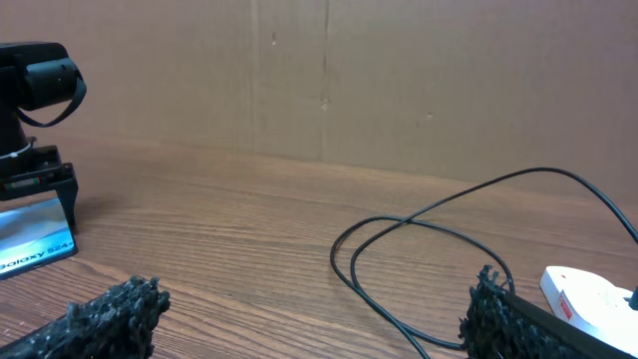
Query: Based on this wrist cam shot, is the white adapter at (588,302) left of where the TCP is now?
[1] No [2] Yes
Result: [1] No
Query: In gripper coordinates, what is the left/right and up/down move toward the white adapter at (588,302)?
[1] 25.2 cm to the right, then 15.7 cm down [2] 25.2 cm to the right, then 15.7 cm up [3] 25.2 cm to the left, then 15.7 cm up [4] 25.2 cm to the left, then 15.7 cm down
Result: [1] 25.2 cm to the right, then 15.7 cm down
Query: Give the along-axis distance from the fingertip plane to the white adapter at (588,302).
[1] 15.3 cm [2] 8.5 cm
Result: [1] 15.3 cm
